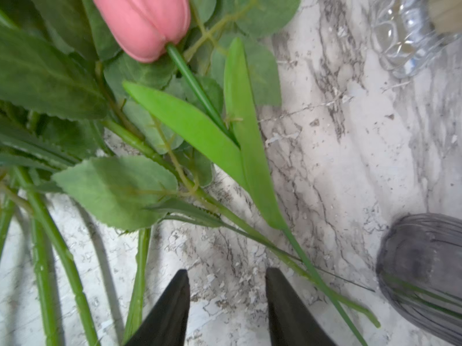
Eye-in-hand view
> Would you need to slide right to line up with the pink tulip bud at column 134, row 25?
No
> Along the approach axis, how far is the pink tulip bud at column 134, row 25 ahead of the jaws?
Approx. 0.026 meters.
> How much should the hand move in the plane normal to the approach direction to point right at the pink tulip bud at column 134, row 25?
Move 0.035 meters left and 0.101 meters up.
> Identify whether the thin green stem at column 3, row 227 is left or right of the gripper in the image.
Going by the photo, left.
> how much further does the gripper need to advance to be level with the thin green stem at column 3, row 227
0.014 meters in the pointing direction.
